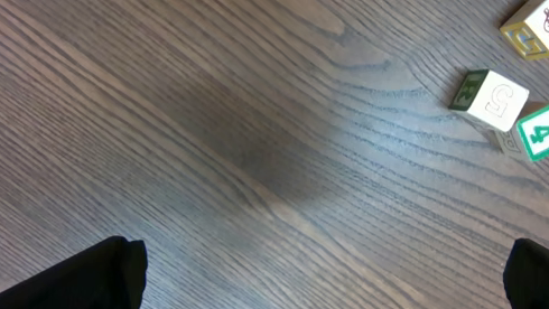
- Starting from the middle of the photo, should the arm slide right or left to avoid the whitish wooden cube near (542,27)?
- Left
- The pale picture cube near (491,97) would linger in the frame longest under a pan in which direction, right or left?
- Right
